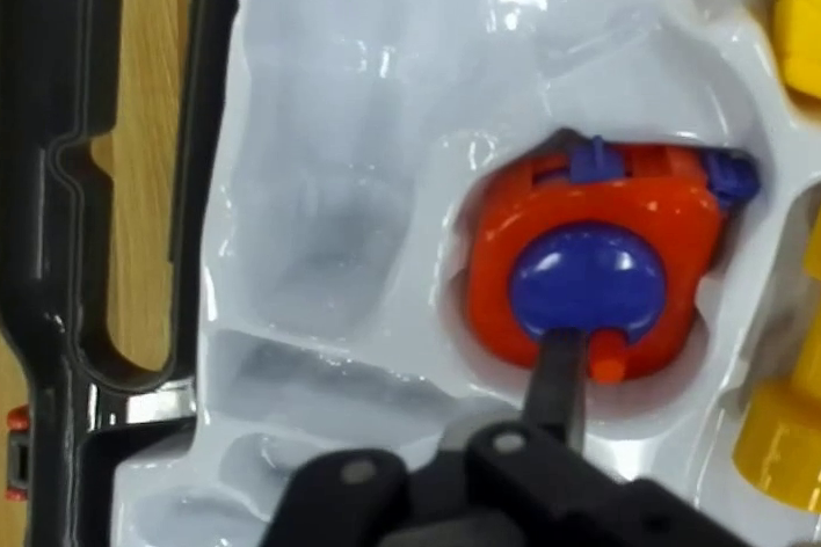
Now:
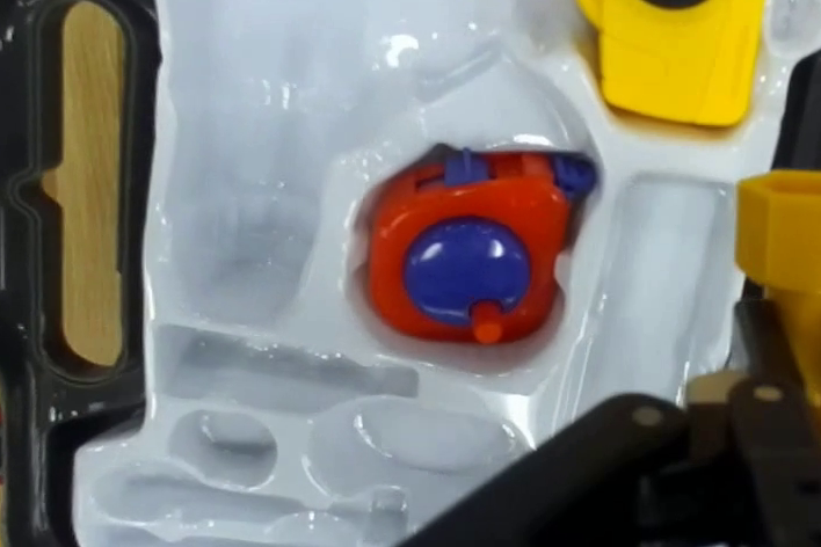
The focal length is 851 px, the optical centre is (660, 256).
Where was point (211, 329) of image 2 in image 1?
[277, 339]
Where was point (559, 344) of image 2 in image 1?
[697, 389]
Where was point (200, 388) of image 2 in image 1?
[260, 407]
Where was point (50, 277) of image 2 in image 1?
[96, 263]
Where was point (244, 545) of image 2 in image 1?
out of view
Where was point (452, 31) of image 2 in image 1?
out of view
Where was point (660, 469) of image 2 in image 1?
on the gripper
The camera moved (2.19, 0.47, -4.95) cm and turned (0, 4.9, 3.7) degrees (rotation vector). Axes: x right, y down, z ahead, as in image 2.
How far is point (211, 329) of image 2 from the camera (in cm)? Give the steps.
In image 1: (277, 339)
Lens distortion: small
Without the rotation = (277, 339) rotated by (0, -4.9, -3.7) degrees = (192, 371)
Disparity in y = 371 - 329 = 42 px
Pixels from centre = 371 - 256 = 115 px
Depth = (focal length * move down - pixels from centre * move ahead) / disparity = (851 * 0.47 - 115 * (-4.95)) / 42 = (399.97 - (-569.25)) / 42 = 969.22 / 42 = 23.1 cm
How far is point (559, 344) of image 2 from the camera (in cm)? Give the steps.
In image 1: (697, 389)
Lens distortion: small
Without the rotation = (697, 389) rotated by (0, -4.9, -3.7) degrees = (633, 389)
Disparity in x = 633 - 559 = 74 px
Pixels from centre = 633 - 660 = -27 px
Depth = (focal length * move right - pixels from centre * move ahead) / disparity = (851 * 2.19 - (-27) * (-4.95)) / 74 = (1863.69 - 133.65) / 74 = 1730.04 / 74 = 23.4 cm
